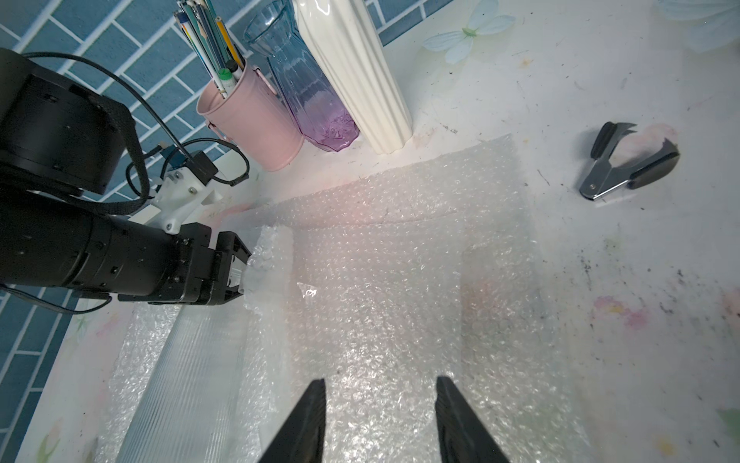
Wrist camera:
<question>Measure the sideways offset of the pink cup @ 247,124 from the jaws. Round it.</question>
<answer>It comes to 17cm to the left.</answer>
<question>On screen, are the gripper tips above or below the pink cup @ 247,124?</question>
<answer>In the photo, the gripper tips are below the pink cup @ 247,124.</answer>
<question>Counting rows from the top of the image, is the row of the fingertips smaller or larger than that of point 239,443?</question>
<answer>The row number is smaller for the fingertips.</answer>
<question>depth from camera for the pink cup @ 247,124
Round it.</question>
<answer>Approximately 35cm.</answer>
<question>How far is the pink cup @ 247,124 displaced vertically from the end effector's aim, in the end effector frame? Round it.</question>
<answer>It's 6cm up.</answer>
